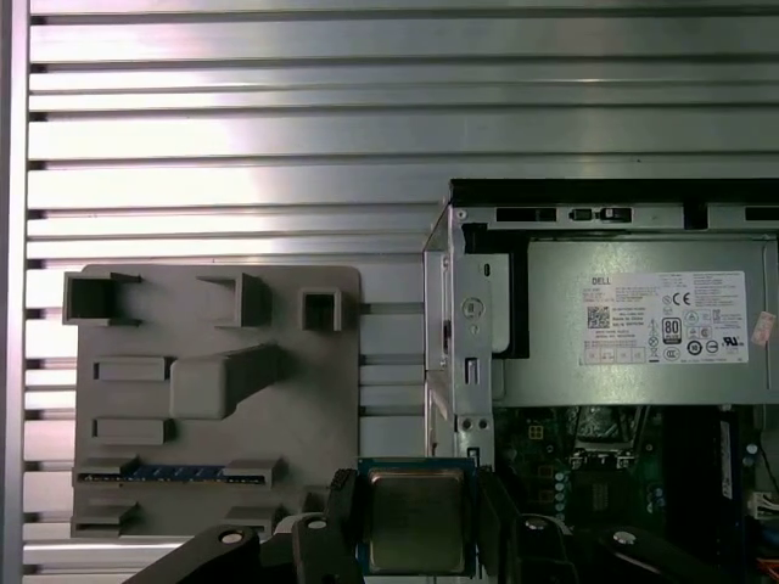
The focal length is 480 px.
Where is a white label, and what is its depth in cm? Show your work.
Position in the image: (679, 316)
Opposite edges: (586, 319), (745, 317)
Size in pixels = √((745 − 586)² + (319 − 317)²) = 159 px
Real size ≈ 7.5 cm
Depth = focal length × real size ÷ size in pixels = 480 × 7.5 ÷ 159 = 22.6 cm
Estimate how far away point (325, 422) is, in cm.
37.0
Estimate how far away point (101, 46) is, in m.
0.388
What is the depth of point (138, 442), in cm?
35.7
